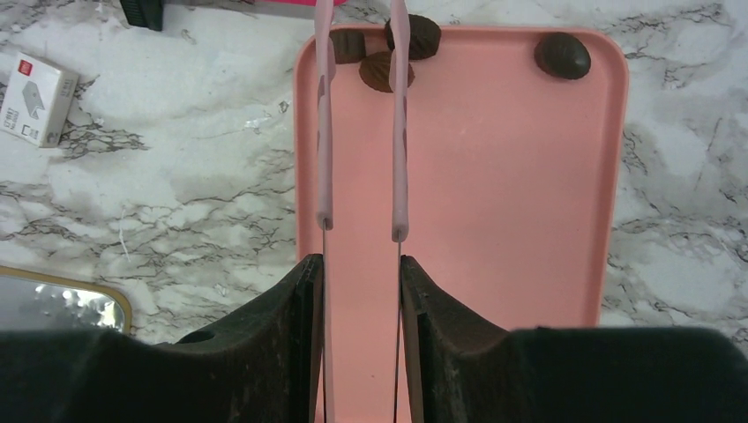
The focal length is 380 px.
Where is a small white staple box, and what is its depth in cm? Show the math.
Pixel: (42, 83)
Edges: (24, 138), (49, 62)
Size in pixels = √((49 - 24)² + (138 - 62)²) = 80 px
Real size ≈ 5.4 cm
Depth = focal length · real size / size in pixels = 380 · 5.4 / 80 = 25.6 cm
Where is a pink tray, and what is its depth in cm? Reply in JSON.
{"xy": [515, 129], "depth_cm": 26.6}
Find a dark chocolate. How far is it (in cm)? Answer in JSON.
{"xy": [349, 44], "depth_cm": 24.6}
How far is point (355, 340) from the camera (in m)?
0.30
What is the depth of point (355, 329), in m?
0.29
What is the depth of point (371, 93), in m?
0.26
